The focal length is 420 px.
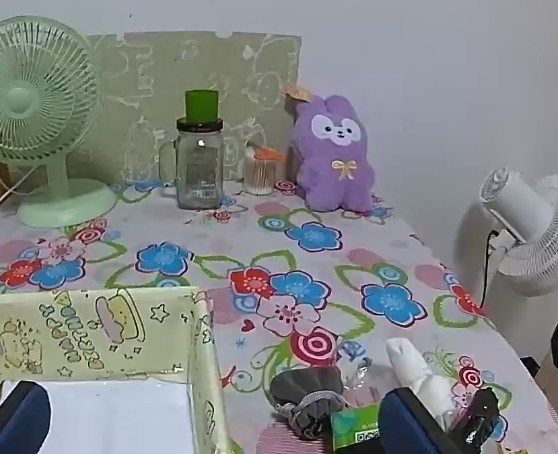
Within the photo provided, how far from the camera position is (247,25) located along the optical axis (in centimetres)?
68.3

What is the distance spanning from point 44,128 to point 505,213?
83.7 cm

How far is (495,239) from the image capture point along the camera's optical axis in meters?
0.805

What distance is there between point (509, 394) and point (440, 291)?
0.181 m

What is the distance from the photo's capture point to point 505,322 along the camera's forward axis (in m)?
1.178

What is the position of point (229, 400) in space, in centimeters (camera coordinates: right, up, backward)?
(-3.8, -14.4, -32.3)

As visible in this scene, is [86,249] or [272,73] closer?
[86,249]

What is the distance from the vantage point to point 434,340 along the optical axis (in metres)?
0.417

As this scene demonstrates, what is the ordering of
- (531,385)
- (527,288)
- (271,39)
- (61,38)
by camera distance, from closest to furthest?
(531,385)
(61,38)
(271,39)
(527,288)

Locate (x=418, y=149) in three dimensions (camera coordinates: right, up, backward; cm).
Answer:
(30.4, 16.9, -85.3)

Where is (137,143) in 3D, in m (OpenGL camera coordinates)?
(-0.259, 0.160, -0.732)

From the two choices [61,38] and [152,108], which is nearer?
[61,38]

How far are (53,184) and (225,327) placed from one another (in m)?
0.406

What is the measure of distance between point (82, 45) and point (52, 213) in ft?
0.886

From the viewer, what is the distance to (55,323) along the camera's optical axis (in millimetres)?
272

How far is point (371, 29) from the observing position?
0.725 meters

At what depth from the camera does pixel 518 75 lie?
2.681ft

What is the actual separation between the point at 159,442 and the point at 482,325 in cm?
38.5

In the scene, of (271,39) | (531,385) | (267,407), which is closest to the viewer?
(267,407)

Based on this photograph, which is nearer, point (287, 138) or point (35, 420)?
point (35, 420)

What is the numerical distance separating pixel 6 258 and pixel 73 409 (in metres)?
0.311

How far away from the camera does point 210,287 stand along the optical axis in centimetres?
46.8

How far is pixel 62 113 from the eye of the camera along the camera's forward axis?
18.97 inches
